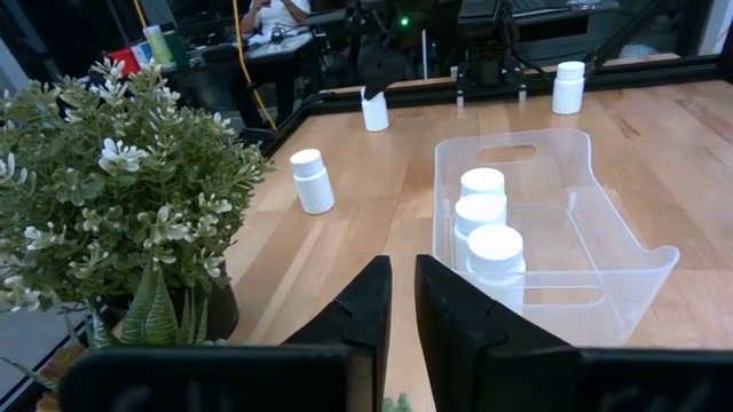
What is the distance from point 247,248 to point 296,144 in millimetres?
290

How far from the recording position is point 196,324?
0.236 meters

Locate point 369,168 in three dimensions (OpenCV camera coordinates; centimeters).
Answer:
(0.0, -6.0, 54.2)

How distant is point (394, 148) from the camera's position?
23.18 inches

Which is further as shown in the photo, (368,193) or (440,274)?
(368,193)

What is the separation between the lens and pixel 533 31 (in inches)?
37.73

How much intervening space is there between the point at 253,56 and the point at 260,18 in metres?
0.644

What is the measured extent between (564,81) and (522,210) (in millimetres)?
286

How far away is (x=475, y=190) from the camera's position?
31.4 centimetres

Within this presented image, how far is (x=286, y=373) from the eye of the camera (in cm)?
3.6

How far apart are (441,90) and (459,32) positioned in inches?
4.78

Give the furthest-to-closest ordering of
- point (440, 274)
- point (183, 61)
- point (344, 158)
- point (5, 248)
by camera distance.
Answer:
1. point (183, 61)
2. point (344, 158)
3. point (5, 248)
4. point (440, 274)

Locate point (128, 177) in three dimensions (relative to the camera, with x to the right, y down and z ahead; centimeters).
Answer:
(-13.2, -1.8, 20.1)

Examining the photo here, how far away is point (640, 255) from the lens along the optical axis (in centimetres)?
24.4

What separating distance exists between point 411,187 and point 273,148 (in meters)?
0.291

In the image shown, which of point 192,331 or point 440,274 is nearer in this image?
point 440,274

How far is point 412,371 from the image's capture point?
266 mm

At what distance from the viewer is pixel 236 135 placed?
0.249m

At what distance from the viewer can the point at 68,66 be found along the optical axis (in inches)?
138.90

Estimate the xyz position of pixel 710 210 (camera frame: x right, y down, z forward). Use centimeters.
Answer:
(32.8, 0.0, 35.2)

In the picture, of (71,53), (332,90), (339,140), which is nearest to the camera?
(339,140)

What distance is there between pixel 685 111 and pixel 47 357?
2.638 ft

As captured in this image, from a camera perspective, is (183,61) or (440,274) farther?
(183,61)
